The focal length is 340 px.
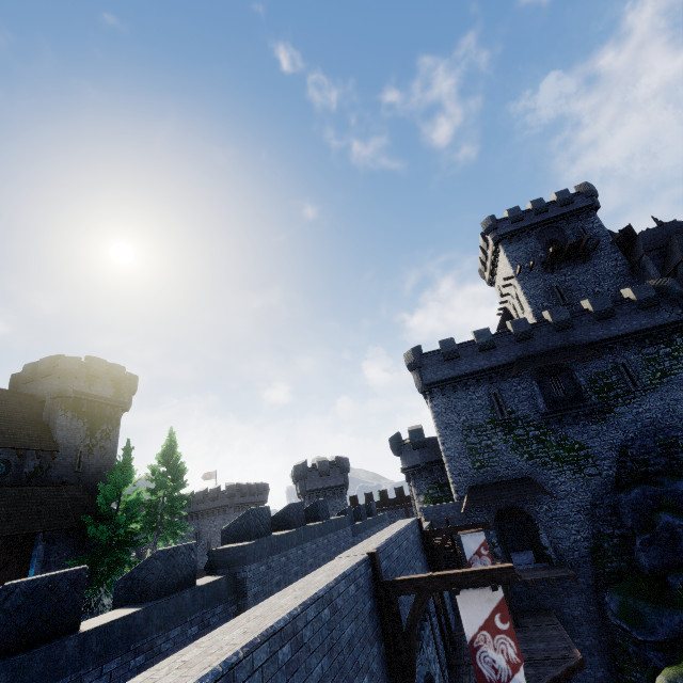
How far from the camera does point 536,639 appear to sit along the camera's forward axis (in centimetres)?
1848

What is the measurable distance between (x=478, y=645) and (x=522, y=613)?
65.3 ft

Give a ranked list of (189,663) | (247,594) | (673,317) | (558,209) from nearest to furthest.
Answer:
(189,663)
(247,594)
(673,317)
(558,209)

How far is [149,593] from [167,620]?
692mm

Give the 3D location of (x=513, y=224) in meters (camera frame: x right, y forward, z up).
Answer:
(19.35, 38.34, 13.12)

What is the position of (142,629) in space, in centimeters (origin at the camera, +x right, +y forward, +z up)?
(-399, 684, -576)

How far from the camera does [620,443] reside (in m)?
24.1

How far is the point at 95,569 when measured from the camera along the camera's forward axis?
957 inches

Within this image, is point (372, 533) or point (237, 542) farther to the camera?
point (372, 533)

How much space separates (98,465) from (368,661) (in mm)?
33863

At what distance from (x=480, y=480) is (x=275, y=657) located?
2547 centimetres

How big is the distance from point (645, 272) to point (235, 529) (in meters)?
39.9

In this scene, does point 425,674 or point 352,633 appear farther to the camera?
point 425,674

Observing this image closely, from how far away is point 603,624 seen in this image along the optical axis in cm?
2109

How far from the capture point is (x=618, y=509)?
2223cm

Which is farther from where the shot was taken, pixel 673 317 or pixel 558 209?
pixel 558 209

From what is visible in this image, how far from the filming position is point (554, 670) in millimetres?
15453

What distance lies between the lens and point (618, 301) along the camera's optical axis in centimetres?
2714

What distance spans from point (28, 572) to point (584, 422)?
3948 centimetres

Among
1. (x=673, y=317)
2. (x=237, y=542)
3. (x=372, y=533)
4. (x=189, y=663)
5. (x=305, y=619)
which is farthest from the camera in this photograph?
(x=673, y=317)

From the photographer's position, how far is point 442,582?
26.6ft

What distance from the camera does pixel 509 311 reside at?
140ft

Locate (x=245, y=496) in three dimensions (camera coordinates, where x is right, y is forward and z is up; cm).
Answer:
(-1546, 5528, -2514)
